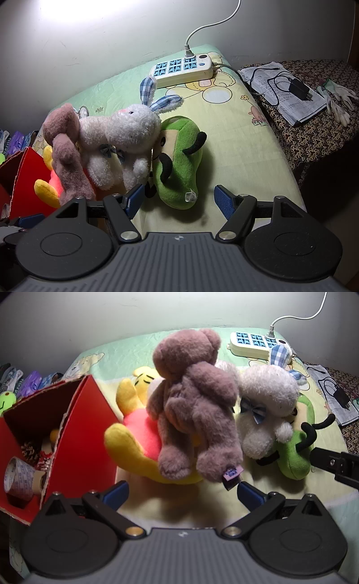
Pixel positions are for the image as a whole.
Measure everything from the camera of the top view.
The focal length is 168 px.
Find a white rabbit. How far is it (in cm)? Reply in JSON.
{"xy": [121, 139], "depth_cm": 19.7}
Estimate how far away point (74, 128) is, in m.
0.204
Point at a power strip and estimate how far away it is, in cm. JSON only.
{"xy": [182, 70], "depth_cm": 39.8}
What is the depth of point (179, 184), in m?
0.203
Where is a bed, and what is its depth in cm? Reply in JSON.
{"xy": [247, 144], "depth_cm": 27.1}
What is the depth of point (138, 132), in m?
0.198
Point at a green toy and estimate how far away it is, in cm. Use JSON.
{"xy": [179, 162], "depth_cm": 21.1}
